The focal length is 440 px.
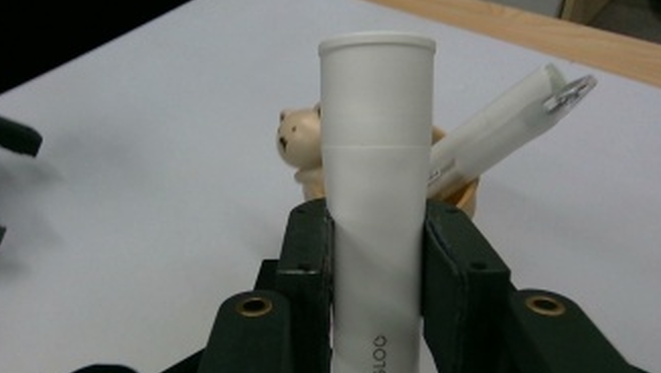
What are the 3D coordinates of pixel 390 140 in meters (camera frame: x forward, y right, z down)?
(0.083, 0.011, -0.008)

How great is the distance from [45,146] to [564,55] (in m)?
0.454

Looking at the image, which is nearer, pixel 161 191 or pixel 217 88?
pixel 161 191

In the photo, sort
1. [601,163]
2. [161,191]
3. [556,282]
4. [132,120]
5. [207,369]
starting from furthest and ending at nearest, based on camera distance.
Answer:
[132,120] → [161,191] → [601,163] → [556,282] → [207,369]

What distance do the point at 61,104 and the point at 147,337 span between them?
0.279 m

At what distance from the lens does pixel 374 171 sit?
83 millimetres

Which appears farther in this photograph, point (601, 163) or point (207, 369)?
point (601, 163)

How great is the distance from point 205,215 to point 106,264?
6.7 centimetres

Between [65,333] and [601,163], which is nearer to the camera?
[65,333]

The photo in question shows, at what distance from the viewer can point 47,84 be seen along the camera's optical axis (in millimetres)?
440

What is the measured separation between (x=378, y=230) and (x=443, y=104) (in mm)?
274

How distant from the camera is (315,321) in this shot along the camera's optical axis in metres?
0.070

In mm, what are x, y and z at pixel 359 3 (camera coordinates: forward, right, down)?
(472, 31, -193)

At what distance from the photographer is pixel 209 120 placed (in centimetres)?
36.2

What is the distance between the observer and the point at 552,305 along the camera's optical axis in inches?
2.58

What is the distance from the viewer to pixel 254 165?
0.317 m

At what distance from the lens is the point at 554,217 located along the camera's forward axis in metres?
0.252

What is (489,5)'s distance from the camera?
47.3 centimetres

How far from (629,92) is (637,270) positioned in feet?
0.516

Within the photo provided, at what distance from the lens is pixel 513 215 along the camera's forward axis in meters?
0.257

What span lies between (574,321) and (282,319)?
1.63 inches

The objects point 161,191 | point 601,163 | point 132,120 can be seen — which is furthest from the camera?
point 132,120

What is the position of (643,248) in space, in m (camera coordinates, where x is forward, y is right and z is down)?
(0.231, 0.168, 0.033)
